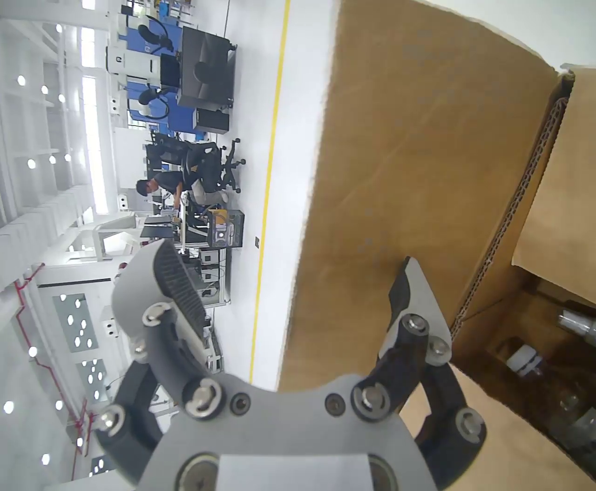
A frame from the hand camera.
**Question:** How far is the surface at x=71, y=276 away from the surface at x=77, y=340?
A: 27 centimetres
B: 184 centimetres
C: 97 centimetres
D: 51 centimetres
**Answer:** B

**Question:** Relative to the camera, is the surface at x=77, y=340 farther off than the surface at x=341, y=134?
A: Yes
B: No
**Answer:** A

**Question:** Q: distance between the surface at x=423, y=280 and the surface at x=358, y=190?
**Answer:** 5 centimetres.

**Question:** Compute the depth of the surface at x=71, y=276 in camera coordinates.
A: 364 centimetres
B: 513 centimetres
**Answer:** B

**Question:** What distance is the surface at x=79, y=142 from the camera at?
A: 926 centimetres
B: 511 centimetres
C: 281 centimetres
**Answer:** B

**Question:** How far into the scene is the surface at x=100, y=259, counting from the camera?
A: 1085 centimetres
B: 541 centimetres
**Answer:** B

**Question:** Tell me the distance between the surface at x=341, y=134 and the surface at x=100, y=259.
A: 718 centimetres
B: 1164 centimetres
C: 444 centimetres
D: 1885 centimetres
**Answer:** A

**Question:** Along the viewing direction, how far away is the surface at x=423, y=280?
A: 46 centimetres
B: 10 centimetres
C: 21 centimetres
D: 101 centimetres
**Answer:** B

